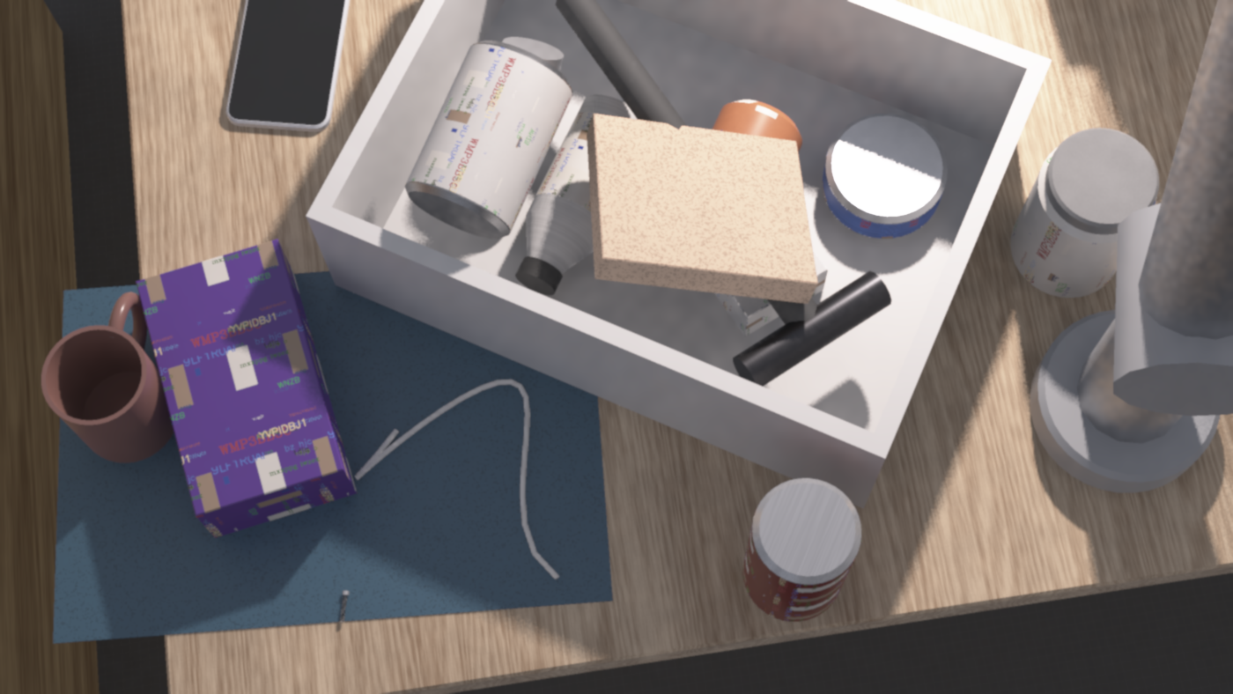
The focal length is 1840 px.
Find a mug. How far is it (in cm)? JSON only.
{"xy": [107, 384], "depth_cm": 127.3}
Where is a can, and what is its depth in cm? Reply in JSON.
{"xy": [884, 175], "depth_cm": 128.1}
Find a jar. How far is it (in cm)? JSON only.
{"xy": [1081, 210], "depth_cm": 117.8}
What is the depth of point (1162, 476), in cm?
121.2
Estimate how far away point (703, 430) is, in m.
1.24
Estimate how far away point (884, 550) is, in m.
1.23
